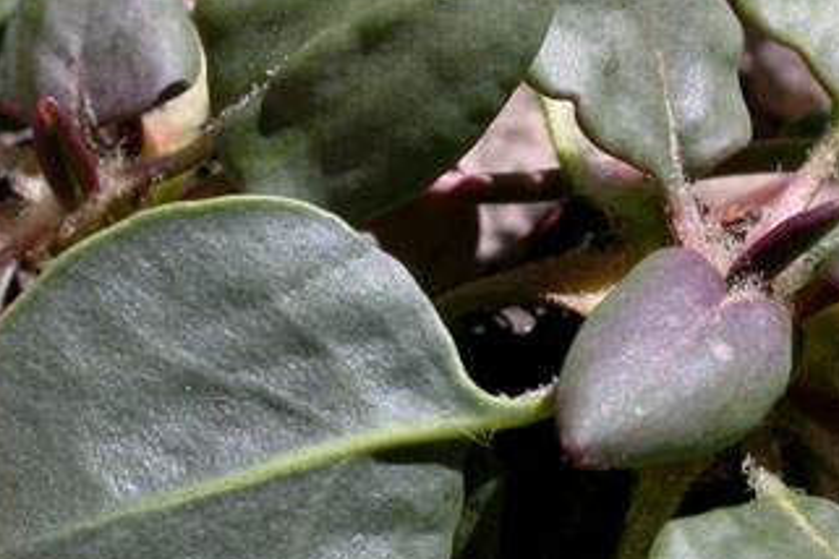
Q1. Sanity check: how long is the midrib of leaf at [309, 463] really?
a) 8.2in
b) 1.7in
c) 3.8in
d) 0.8in
A1. d)

Q2. Tell me how far into the scene the purple-tinged leaf at [670, 367] sits, measured from the camera.
a) 3.1in
b) 5.9in
A2. a)

Q3. Tell me the distance from the viewpoint to the green leaf at [210, 487].
a) 3.2in
b) 1.7in
A3. a)

